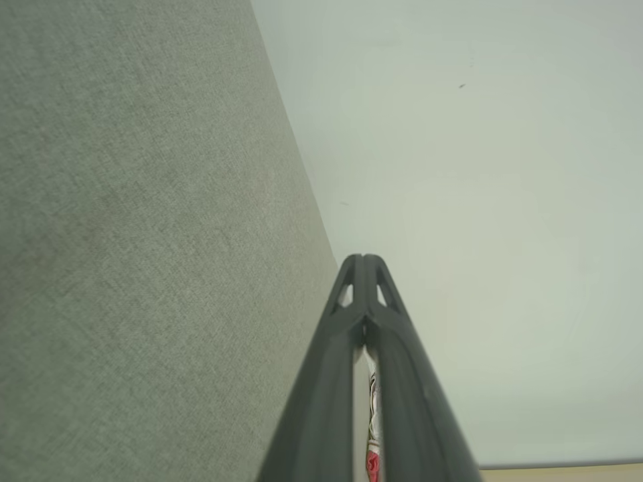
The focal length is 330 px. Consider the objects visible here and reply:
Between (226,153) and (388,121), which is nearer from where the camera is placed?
(226,153)

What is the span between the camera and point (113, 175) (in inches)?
6.46

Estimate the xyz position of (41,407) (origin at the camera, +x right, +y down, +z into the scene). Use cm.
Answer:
(-10.5, 6.2, 12.2)

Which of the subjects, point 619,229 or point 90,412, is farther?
point 619,229

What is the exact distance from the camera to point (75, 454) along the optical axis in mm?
130

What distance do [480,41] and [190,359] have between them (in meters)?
0.570

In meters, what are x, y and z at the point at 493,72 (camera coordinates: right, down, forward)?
(0.269, -0.264, 0.490)

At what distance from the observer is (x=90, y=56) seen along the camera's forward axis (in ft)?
0.531

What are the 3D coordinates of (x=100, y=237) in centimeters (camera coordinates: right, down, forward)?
(-10.0, -0.1, 15.4)

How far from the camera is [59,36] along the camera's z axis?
0.485 feet

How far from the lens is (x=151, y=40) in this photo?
20.4 cm

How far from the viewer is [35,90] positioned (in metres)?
0.136

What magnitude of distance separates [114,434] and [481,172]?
0.570 metres

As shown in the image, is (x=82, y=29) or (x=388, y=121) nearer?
(x=82, y=29)

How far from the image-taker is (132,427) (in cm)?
15.4

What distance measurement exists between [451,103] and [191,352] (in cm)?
52.0

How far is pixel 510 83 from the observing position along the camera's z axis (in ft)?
1.590

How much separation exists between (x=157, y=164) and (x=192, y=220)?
38mm

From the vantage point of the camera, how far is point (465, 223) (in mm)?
579

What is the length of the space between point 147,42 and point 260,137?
0.137m

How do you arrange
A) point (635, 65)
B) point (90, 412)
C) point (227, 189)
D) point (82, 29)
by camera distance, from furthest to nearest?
1. point (635, 65)
2. point (227, 189)
3. point (82, 29)
4. point (90, 412)

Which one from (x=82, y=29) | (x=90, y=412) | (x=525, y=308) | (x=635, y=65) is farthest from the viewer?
(x=525, y=308)

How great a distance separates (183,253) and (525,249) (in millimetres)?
601
